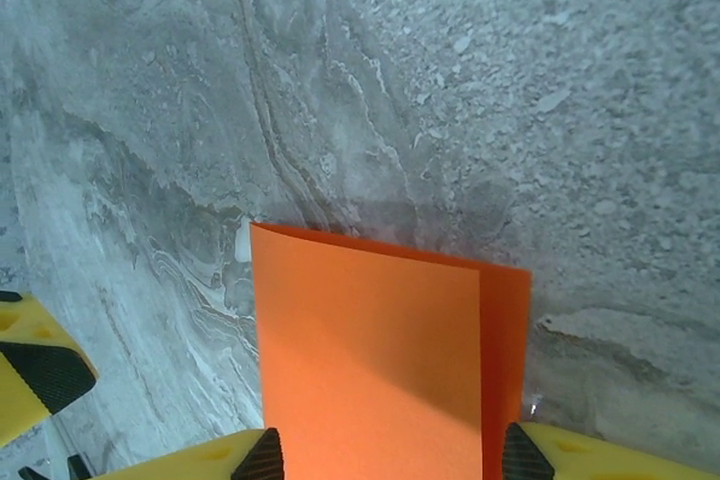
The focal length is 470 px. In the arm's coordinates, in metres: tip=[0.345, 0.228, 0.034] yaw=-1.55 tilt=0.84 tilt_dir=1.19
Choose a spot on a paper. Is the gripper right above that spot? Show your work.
Paper: pixel (392, 346)
Where the gripper would land: (433, 426)
Error right in the image ≈ -0.011 m
Error up in the image ≈ 0.016 m
Image right, in the arm's axes = (cos(yaw), sin(yaw)) = (cos(-1.55), sin(-1.55)) = (0.021, -1.000)
Image up, in the arm's axes = (-sin(yaw), cos(yaw)) = (1.000, 0.021)
Move = error right * image right + error up * image up = -0.011 * (0.021, -1.000) + 0.016 * (1.000, 0.021) = (0.016, 0.011) m
Target = tip + move = (0.345, 0.228) + (0.016, 0.011) = (0.361, 0.239) m
Length of the move = sqrt(0.016^2 + 0.011^2) = 0.019 m
Lined up (within 0.02 m)? 0.019 < 0.02, so yes
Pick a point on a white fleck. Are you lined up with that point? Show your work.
White fleck: pixel (548, 103)
Where the gripper would land: (433, 426)
Error right in the image ≈ 0.022 m
Error up in the image ≈ 0.065 m
Image right, in the arm's axes = (cos(yaw), sin(yaw)) = (cos(-1.55), sin(-1.55)) = (0.021, -1.000)
Image up, in the arm's axes = (-sin(yaw), cos(yaw)) = (1.000, 0.021)
Move = error right * image right + error up * image up = 0.022 * (0.021, -1.000) + 0.065 * (1.000, 0.021) = (0.065, -0.021) m
Target = tip + move = (0.345, 0.228) + (0.065, -0.021) = (0.410, 0.207) m
Length of the move = sqrt(0.065^2 + (-0.021)^2) = 0.068 m
Lined up (within 0.02 m)? 0.068 >= 0.02, so no
